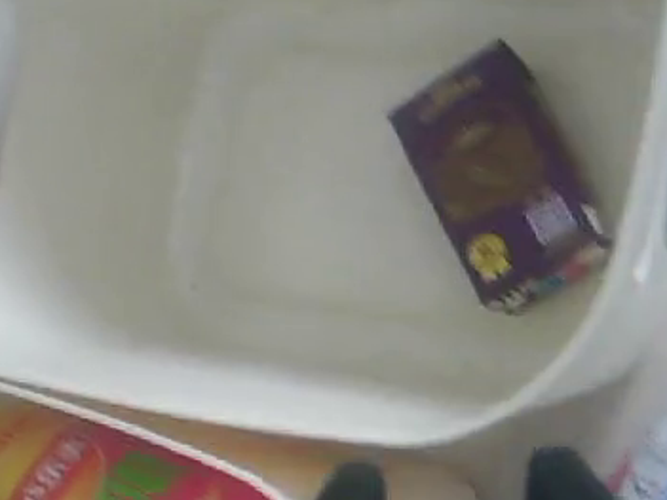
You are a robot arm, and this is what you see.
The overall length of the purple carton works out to 8.7cm.
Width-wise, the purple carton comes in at 5.1cm.
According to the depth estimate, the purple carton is 32.4cm from the camera.
